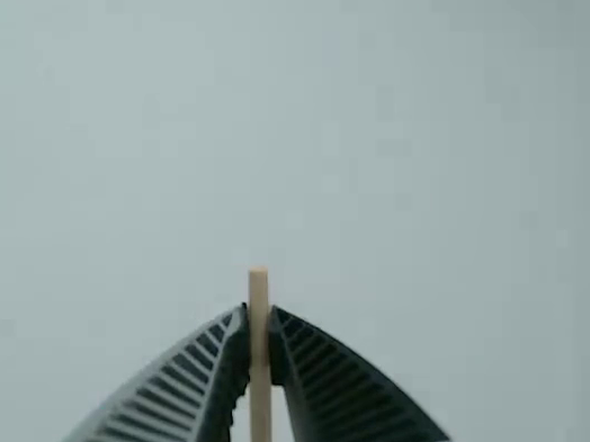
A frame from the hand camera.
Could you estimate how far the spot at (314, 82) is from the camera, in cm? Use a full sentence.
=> The spot at (314, 82) sits 51.6 centimetres from the camera.
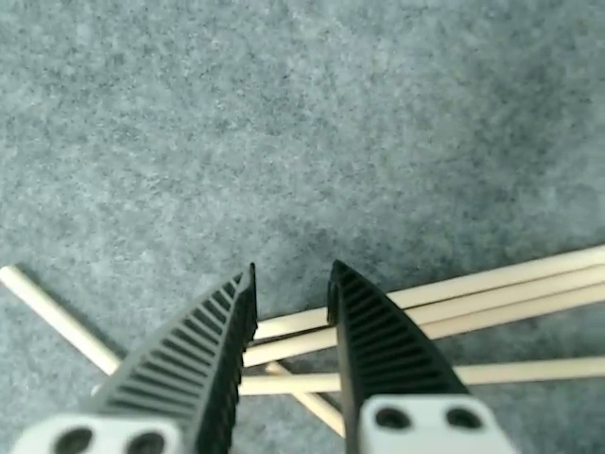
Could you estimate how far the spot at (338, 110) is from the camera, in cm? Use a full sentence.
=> The spot at (338, 110) sits 14.4 centimetres from the camera.
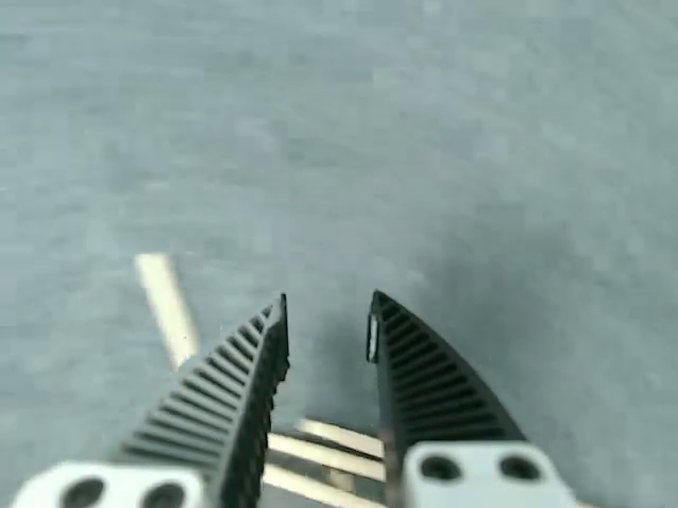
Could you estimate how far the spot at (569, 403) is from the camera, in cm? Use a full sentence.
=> The spot at (569, 403) sits 18.8 centimetres from the camera.
